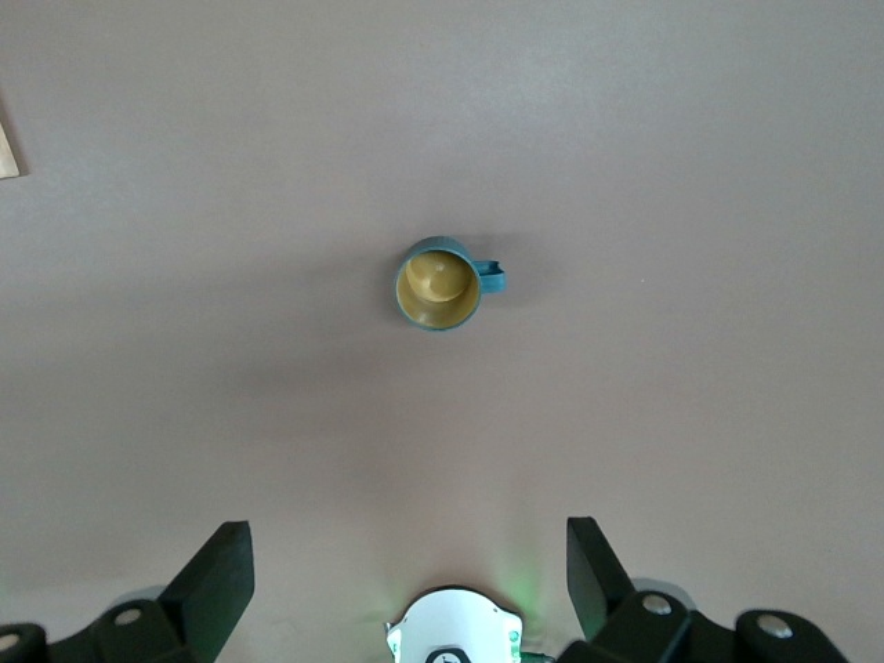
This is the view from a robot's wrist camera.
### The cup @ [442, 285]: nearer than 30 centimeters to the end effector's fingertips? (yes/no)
No.

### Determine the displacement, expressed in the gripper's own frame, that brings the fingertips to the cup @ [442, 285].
1.2 centimeters to the right, then 6.3 centimeters up, then 43.7 centimeters forward.

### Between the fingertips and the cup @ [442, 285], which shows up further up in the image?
The cup @ [442, 285].

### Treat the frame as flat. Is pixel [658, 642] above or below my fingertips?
Below.

